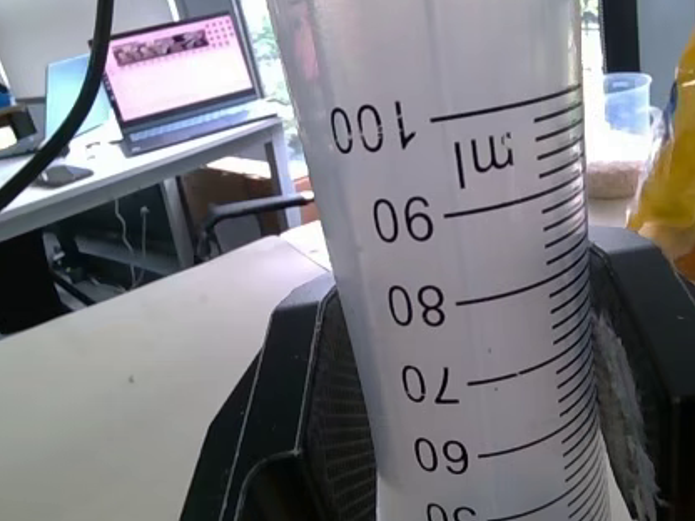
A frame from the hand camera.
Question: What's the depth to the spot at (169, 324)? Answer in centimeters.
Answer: 43.6

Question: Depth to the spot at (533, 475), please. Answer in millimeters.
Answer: 80

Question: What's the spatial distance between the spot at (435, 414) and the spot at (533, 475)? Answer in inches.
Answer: 0.6

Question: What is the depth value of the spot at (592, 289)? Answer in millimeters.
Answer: 80

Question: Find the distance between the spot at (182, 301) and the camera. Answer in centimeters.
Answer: 46.7

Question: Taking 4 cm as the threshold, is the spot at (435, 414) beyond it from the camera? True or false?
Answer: True

